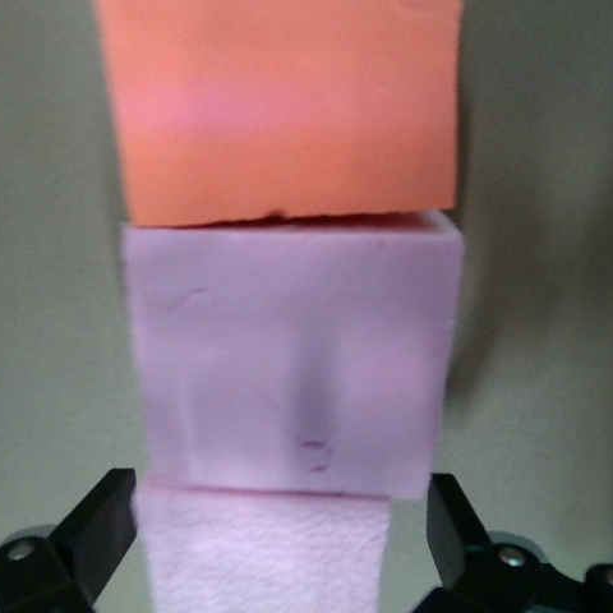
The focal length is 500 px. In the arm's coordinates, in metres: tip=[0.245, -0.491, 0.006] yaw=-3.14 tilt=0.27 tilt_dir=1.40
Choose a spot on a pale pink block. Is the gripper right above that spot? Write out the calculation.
Pale pink block: at (266, 562)
Spot straight below the gripper: (288, 463)
Error right in the picture ≈ 0.001 m
Error up in the picture ≈ 0.018 m (measured parallel to the ground, though from here the point appears below the landing spot)
Picture right, in the arm's axes = (cos(yaw), sin(yaw)) = (cos(-3.14), sin(-3.14)) = (-1.000, -0.002)
Picture up, in the arm's axes = (-sin(yaw), cos(yaw)) = (0.002, -1.000)
Move = error right * picture right + error up * picture up = 0.001 * (-1.000, -0.002) + 0.018 * (0.002, -1.000) = (-0.001, -0.018) m
Target = tip + move = (0.245, -0.491) + (-0.001, -0.018) = (0.244, -0.509) m
Distance to move = sqrt((-0.001)^2 + (-0.018)^2) = 0.018 m
Lined up (within 0.02 m)? 0.018 < 0.02, so yes
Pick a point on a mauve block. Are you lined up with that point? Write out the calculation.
Mauve block: at (291, 359)
Spot straight below the gripper: (288, 463)
Error right in the picture ≈ 0.009 m
Error up in the picture ≈ 0.071 m
Picture right, in the arm's axes = (cos(yaw), sin(yaw)) = (cos(-3.14), sin(-3.14)) = (-1.000, -0.002)
Picture up, in the arm's axes = (-sin(yaw), cos(yaw)) = (0.002, -1.000)
Move = error right * picture right + error up * picture up = 0.009 * (-1.000, -0.002) + 0.071 * (0.002, -1.000) = (-0.009, -0.071) m
Target = tip + move = (0.245, -0.491) + (-0.009, -0.071) = (0.236, -0.562) m
Distance to move = sqrt((-0.009)^2 + (-0.071)^2) = 0.072 m
Lined up (within 0.02 m)? 0.072 >= 0.02, so no
